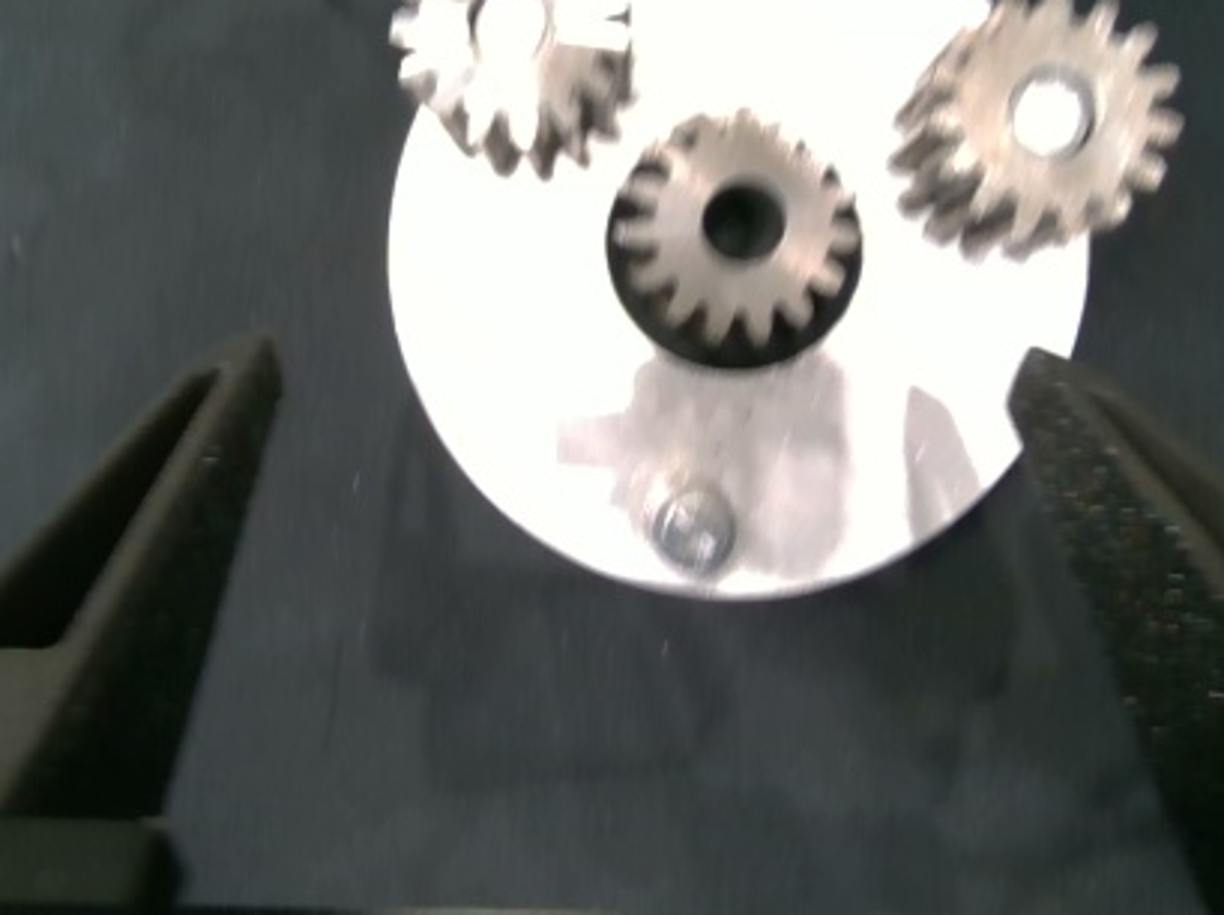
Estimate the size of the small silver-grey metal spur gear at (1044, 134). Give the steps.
Actual span ≈ 4.3 cm
Edges: (953, 43), (1126, 216)
Apparent span = sqrt((1126 - 953)^2 + (216 - 43)^2) = 245 px
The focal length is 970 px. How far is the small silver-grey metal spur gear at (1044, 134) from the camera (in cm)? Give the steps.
Distance = focal length * actual span / apparent span = 970 * 4.3 / 245 = 17.0 cm
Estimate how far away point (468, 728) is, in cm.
20.2
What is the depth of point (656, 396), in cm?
19.2
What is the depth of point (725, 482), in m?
0.192
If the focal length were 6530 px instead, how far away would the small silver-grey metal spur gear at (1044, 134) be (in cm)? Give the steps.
Distance = focal length * actual span / apparent span = 6530 * 4.3 / 245 = 114.6 cm
